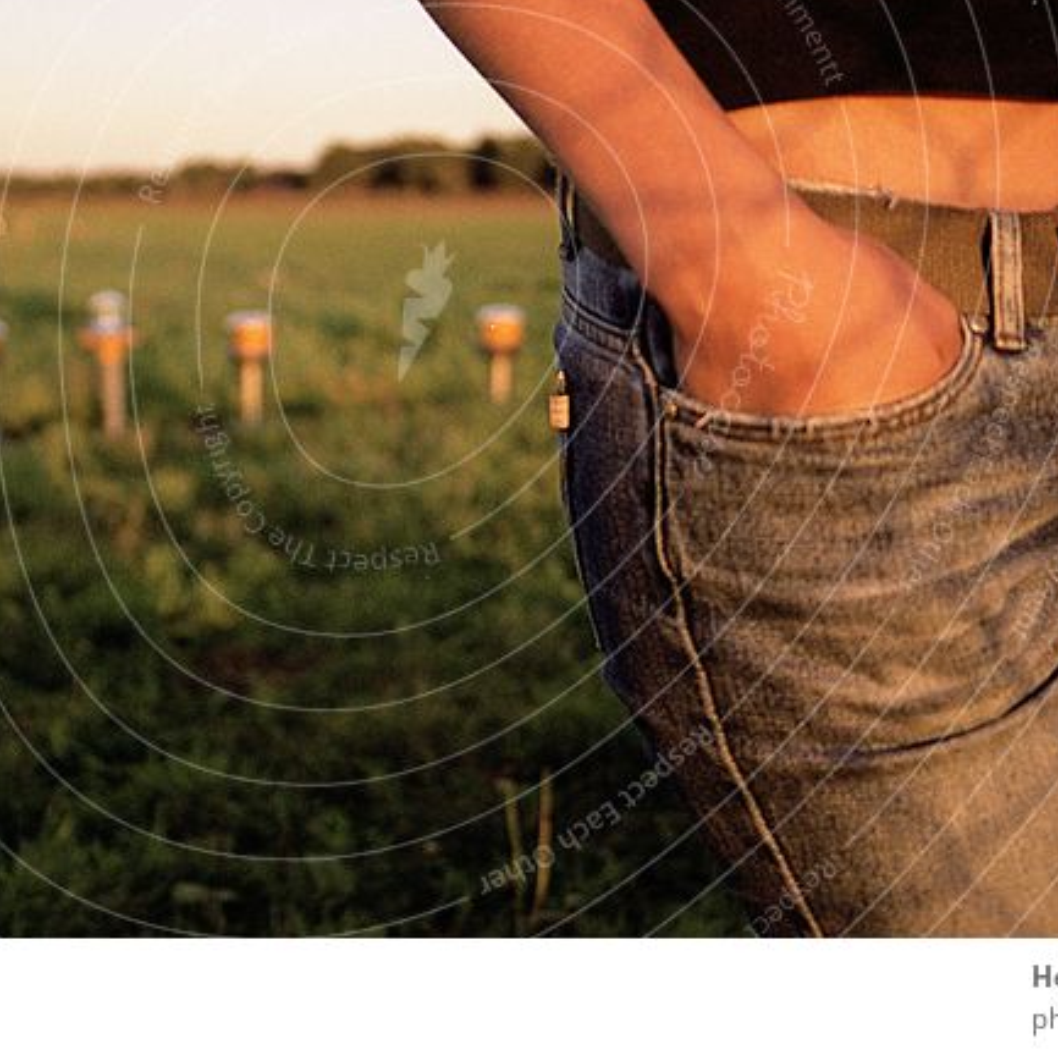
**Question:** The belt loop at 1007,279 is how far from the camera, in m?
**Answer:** roughly 1.062 metres

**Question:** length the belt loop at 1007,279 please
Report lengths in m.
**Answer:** roughly 0.054 metres

